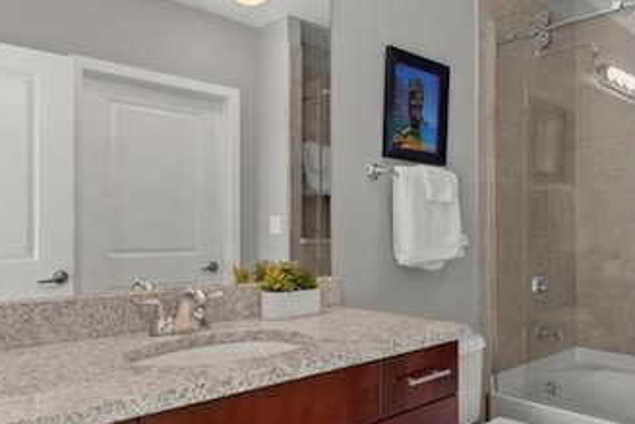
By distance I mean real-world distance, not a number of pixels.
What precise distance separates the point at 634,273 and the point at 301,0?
1.84m

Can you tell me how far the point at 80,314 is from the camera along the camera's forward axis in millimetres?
1465

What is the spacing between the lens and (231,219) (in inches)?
69.0

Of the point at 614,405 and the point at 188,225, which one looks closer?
the point at 188,225

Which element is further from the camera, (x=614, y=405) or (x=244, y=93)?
(x=614, y=405)

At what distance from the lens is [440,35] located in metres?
2.38

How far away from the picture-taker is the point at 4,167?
141 centimetres

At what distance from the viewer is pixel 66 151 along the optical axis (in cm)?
149

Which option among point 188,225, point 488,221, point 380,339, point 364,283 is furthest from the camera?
point 488,221

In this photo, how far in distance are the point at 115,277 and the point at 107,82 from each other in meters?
0.50

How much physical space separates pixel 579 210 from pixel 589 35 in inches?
32.4

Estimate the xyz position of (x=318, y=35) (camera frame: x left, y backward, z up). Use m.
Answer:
(-0.02, -1.95, 0.58)

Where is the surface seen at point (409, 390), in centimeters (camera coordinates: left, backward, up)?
(-22, -134, -43)

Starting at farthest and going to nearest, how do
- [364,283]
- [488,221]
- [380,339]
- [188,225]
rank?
[488,221] > [364,283] > [188,225] > [380,339]

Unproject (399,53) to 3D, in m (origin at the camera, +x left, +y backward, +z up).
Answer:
(-0.32, -2.18, 0.60)

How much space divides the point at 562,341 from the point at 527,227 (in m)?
0.60

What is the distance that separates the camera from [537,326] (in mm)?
2670

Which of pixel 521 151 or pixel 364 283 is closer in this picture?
pixel 364 283

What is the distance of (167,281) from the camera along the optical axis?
5.36ft

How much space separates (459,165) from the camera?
2.44 m

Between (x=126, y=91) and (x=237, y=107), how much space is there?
0.31m

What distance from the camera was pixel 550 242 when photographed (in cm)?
271

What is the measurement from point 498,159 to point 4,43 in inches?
76.7
